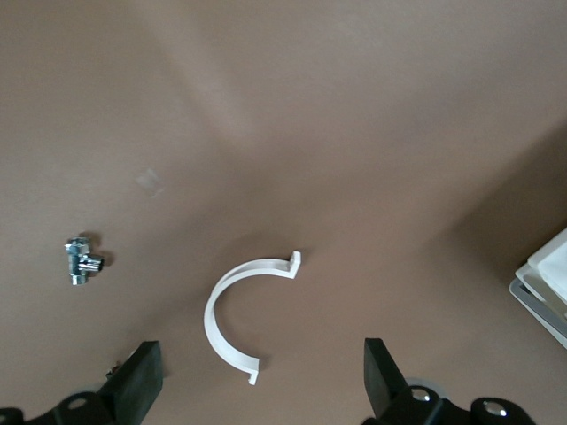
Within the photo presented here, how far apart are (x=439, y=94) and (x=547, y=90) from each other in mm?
115

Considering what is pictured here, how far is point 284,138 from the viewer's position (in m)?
0.380

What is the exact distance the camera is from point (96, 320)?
455mm

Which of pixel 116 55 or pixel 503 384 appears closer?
pixel 116 55

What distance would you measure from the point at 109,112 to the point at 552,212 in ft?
1.721

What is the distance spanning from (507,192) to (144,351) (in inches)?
16.52

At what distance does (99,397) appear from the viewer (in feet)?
0.367

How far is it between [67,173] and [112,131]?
0.245 ft

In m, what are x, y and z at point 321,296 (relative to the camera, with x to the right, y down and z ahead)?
(0.045, 0.103, 0.444)

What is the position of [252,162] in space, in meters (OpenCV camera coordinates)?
(-0.038, -0.061, 0.388)

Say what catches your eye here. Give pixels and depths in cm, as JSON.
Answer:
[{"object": "white C-shaped clip", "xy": [213, 319], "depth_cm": 45.0}]

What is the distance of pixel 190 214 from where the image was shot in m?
0.408

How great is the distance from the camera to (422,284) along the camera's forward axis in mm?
439

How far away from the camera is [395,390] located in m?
0.112

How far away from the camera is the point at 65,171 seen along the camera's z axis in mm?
390

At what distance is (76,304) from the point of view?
1.465ft

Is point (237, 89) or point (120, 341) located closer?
point (237, 89)

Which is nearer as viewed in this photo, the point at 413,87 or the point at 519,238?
the point at 413,87
